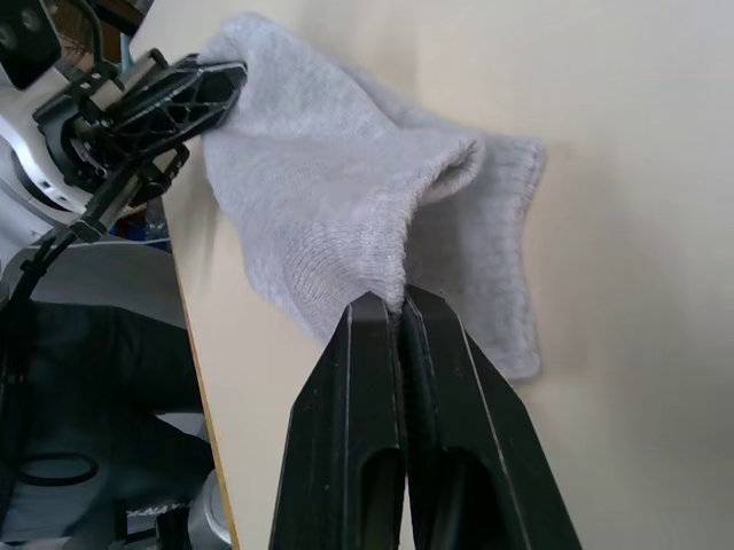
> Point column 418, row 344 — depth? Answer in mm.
72 millimeters
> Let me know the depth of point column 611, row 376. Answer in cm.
10.8 centimeters
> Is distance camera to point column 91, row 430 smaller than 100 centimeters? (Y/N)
Y
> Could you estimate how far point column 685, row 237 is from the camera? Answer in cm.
10.5 centimeters
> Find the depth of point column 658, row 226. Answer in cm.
10.9 centimeters
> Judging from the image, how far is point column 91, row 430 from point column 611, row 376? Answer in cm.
61.0 centimeters
